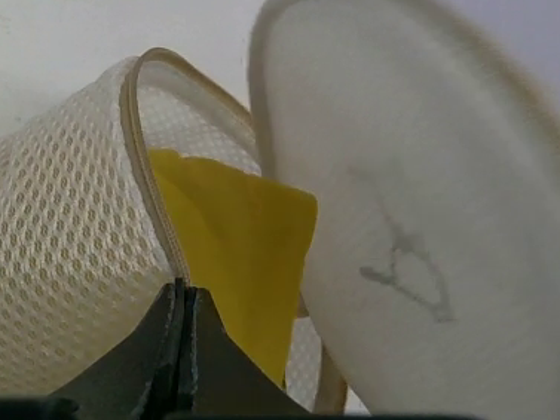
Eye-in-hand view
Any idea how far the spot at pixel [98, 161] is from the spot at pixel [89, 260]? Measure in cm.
2.8 centimetres
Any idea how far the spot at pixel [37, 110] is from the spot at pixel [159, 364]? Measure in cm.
28.8 centimetres
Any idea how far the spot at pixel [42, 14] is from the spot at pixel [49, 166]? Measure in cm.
23.6 centimetres
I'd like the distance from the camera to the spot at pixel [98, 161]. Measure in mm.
160 millimetres
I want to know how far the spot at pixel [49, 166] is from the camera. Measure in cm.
16.8 centimetres
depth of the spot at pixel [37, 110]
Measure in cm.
33.5 centimetres
